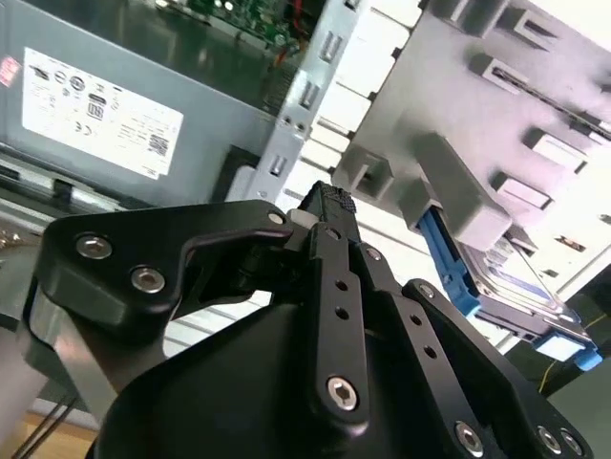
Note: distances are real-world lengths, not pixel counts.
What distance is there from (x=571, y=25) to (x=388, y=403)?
35.3 centimetres

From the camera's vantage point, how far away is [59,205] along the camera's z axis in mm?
211

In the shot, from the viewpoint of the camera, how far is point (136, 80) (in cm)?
18.4

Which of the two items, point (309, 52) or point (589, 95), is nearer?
point (309, 52)

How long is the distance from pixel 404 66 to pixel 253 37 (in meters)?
0.127

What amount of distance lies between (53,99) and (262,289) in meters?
0.161

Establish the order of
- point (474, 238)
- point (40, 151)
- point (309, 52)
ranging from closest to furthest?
point (309, 52) < point (40, 151) < point (474, 238)

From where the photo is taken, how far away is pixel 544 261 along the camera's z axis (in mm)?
423

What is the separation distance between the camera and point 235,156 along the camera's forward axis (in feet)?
0.636

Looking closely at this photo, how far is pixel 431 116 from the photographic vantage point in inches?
13.24

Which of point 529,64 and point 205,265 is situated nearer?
point 205,265

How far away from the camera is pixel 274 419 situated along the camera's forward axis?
65 mm

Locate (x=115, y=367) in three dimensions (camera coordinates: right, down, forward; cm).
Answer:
(-3.4, 2.5, 6.7)

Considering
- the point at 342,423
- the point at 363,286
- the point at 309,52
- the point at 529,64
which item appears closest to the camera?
the point at 342,423

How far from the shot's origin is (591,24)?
0.973ft

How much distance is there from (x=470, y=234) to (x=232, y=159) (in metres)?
0.152

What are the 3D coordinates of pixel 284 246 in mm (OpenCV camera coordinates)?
(-6, 6, 112)

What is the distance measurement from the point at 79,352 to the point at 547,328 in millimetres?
292

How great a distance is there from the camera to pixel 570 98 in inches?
12.68

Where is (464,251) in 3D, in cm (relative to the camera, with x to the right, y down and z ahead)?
(12.3, 1.9, 28.9)

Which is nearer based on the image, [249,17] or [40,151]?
[40,151]

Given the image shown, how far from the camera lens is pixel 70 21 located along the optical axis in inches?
6.84
